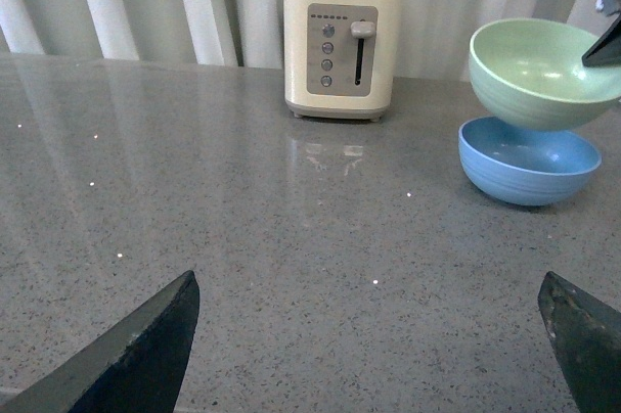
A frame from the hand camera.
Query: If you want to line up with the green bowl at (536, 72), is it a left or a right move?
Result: right
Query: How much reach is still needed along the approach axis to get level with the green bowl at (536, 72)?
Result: 0.381m
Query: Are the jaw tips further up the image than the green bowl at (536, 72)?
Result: no
